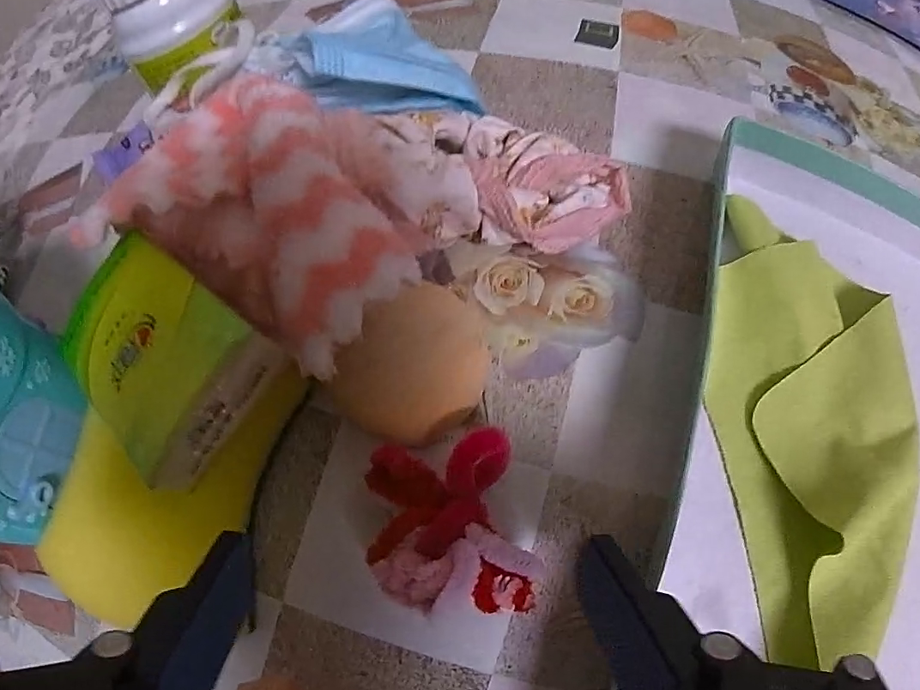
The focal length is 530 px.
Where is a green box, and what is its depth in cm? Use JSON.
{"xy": [171, 350], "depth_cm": 11.9}
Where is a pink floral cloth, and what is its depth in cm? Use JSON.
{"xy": [538, 187], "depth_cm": 15.1}
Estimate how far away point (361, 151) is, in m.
0.140
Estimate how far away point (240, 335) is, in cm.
11.7
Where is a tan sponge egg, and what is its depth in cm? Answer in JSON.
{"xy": [414, 367], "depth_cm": 15.2}
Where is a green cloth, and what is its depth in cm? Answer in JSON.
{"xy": [822, 411], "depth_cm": 12.6}
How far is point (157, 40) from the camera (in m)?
0.168
